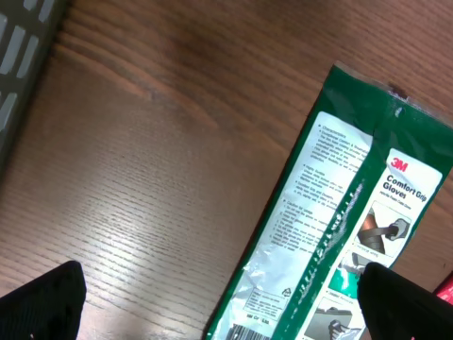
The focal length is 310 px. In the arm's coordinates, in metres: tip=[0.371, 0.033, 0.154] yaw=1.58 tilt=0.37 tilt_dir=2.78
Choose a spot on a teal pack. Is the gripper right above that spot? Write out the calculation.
Teal pack: at (375, 152)
Where the gripper would land: (190, 190)
Gap right in the image ≈ 0.152 m
Gap up in the image ≈ 0.033 m
Image right, in the arm's axes = (cos(yaw), sin(yaw)) = (cos(1.58), sin(1.58)) = (-0.009, 1.000)
Image up, in the arm's axes = (-sin(yaw), cos(yaw)) = (-1.000, -0.009)
Move = gap right · image right + gap up · image up = 0.152 · (-0.009, 1.000) + 0.033 · (-1.000, -0.009) = (-0.034, 0.152) m
Target = tip + move = (0.371, 0.033) + (-0.034, 0.152) = (0.337, 0.185) m
Distance to move = √((-0.034)² + 0.152²) = 0.156 m
Lined up (within 0.02 m)? 0.156 ≥ 0.02, so no
